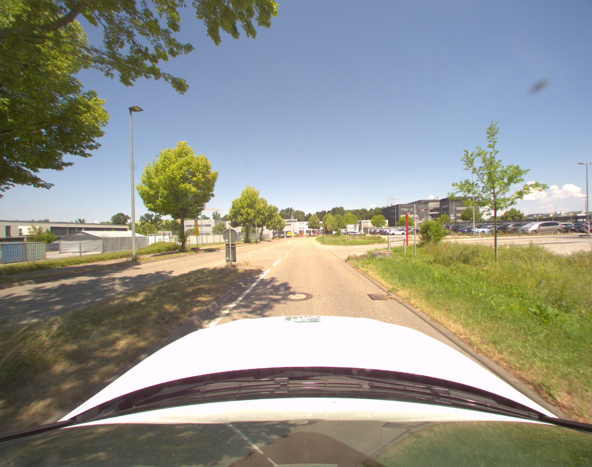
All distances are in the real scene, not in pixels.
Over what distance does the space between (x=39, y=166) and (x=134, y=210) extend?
4.10 m

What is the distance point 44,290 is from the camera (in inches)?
240

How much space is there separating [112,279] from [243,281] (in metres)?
4.79

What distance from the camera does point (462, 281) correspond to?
220 inches

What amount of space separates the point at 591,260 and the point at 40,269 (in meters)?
21.0

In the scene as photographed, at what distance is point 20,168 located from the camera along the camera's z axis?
748cm

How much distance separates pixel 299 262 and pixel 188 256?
28.4 feet

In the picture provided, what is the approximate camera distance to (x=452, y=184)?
280 inches

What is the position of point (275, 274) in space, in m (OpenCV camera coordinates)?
(-0.92, 1.58, 8.42)

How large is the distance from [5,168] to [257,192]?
27932 mm

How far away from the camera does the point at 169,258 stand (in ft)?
44.8

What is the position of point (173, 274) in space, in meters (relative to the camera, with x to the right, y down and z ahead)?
(-4.84, 1.60, 8.50)

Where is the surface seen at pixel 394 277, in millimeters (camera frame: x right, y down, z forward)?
(2773, 1331, 6525)

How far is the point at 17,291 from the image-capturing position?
592cm

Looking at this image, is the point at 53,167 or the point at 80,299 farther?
the point at 53,167

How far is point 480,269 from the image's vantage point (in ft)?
22.0

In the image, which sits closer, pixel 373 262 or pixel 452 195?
pixel 452 195

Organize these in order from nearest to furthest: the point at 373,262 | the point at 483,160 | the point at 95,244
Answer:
the point at 483,160, the point at 373,262, the point at 95,244

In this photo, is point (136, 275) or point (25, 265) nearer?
point (136, 275)

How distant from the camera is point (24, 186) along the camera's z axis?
28.4 ft

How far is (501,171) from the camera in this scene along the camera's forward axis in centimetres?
632

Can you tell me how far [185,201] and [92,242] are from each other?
41117mm

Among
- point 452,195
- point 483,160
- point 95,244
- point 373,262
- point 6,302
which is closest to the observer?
point 6,302
